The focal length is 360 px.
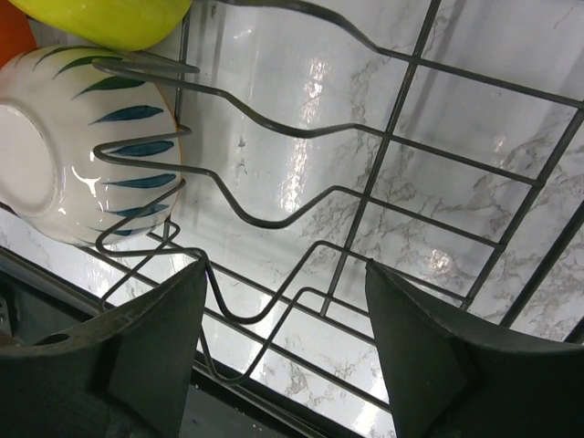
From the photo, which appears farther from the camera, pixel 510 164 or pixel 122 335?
pixel 510 164

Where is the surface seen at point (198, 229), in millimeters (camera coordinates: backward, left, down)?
(-240, 62, 6)

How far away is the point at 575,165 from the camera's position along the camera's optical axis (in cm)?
14.9

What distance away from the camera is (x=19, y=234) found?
32.6cm

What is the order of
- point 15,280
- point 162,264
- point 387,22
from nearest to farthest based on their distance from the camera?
point 387,22
point 162,264
point 15,280

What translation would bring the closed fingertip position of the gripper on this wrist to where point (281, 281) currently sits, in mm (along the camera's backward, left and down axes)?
(-80, 4, 19)

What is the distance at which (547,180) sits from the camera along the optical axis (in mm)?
155

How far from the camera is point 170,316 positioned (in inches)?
4.04

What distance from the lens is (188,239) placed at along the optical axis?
0.247 m

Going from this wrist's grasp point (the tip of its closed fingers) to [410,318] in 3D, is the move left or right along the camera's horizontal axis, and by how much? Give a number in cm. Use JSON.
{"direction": "right", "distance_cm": 3.4}

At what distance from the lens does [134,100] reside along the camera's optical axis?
0.544 ft

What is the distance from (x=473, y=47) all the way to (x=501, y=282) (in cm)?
11.1

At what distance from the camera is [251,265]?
234 mm

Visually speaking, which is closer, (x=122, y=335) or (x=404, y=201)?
(x=122, y=335)

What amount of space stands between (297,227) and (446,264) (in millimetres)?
84

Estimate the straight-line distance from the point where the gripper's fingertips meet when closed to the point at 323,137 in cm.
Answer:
7.7

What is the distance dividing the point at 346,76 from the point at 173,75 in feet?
0.331

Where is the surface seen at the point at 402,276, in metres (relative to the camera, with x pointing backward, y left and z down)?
(-0.194, -0.061, 0.030)

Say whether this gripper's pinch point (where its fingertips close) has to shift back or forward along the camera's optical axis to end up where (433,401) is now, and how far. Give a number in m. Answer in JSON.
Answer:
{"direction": "back", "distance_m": 0.070}

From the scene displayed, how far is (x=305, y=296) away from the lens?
0.740 ft

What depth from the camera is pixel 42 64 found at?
16.2 centimetres

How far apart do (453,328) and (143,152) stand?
15.3cm

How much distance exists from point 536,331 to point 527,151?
0.092m

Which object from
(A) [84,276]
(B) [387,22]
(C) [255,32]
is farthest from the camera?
(A) [84,276]

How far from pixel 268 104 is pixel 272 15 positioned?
0.042 metres

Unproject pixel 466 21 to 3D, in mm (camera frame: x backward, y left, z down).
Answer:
(-147, -74, -83)

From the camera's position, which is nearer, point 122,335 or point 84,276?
point 122,335
